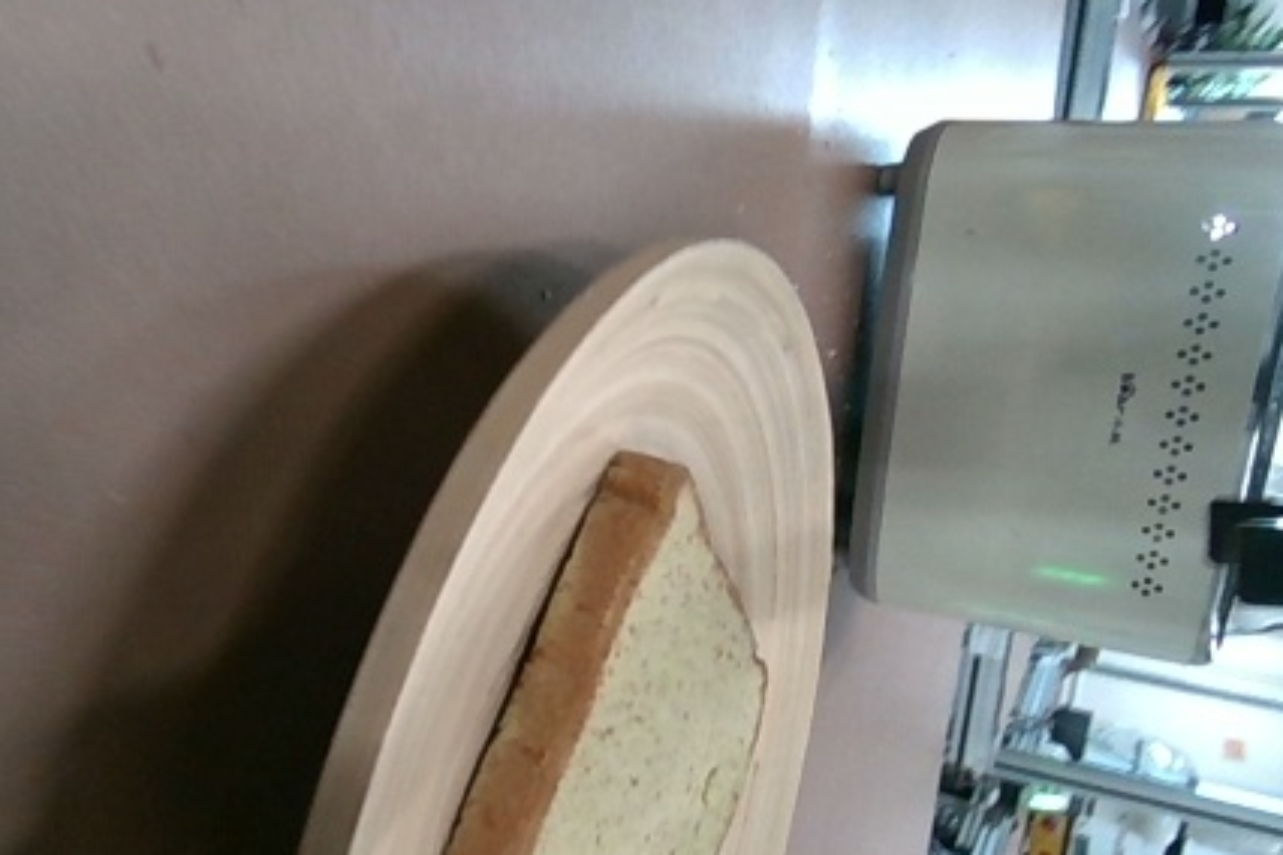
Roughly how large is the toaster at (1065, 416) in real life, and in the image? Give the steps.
Real span: about 23.0 cm
Opposite edges: (1030, 631), (1114, 124)
Span in pixels = sqrt((1114 - 1030)^2 + (631 - 124)^2) = 514 px
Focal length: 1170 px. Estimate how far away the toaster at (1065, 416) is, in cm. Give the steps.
Distance from the camera = focal length * real span / span in pixels = 1170 * 23.0 / 514 = 52.4 cm
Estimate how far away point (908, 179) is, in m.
0.53
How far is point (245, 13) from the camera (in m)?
0.17
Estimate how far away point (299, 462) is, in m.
0.20
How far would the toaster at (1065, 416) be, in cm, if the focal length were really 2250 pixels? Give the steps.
Distance from the camera = focal length * real span / span in pixels = 2250 * 23.0 / 514 = 100.7 cm
